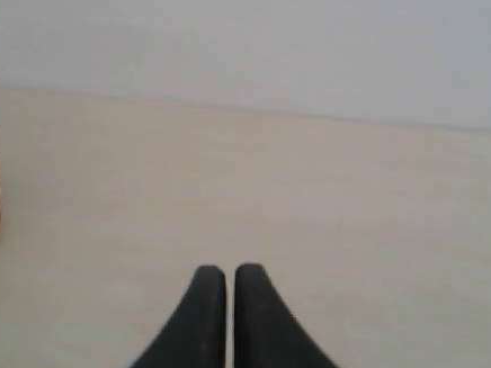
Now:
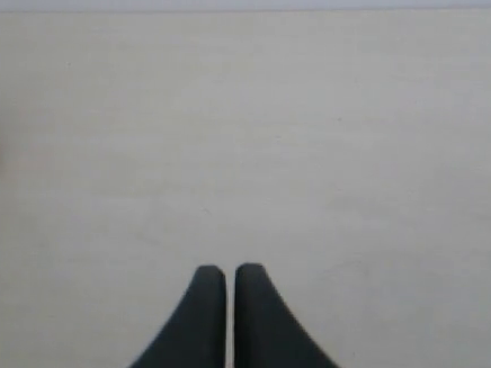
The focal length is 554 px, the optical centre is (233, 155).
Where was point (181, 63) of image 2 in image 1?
[187, 156]
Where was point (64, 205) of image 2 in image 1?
[60, 287]
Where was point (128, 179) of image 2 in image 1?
[125, 267]
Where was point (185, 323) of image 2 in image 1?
on the gripper
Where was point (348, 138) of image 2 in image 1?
[339, 249]
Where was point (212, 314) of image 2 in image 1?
on the gripper
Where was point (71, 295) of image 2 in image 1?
out of view
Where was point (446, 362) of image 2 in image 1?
out of view
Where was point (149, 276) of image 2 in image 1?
out of view
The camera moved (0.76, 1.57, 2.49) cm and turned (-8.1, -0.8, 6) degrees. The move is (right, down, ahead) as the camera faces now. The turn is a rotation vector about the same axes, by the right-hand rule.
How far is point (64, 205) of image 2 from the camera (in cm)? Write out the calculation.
Same point in image 1: (60, 287)
Lens distortion: small
With the camera's turn undone = (60, 287) rotated by (8.1, 0.8, -6) degrees = (83, 222)
Disparity in x = 83 - 64 = 19 px
Pixels from centre = 83 - 233 = -150 px
Depth = (focal length × move right - pixels from centre × move ahead) / disparity = (554 × 0.76 - (-150) × 2.49) / 19 = (421.04 - (-373.5)) / 19 = 794.54 / 19 = 41.8 cm
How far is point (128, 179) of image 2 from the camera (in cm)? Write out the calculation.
Same point in image 1: (125, 267)
Lens distortion: small
With the camera's turn undone = (125, 267) rotated by (8.1, 0.8, -6) degrees = (143, 197)
Disparity in y = 197 - 179 = 18 px
Pixels from centre = 197 - 155 = 42 px
Depth = (focal length × move down - pixels from centre × move ahead) / disparity = (554 × 1.57 - 42 × 2.49) / 18 = (869.78 - 104.58) / 18 = 765.2 / 18 = 42.5 cm
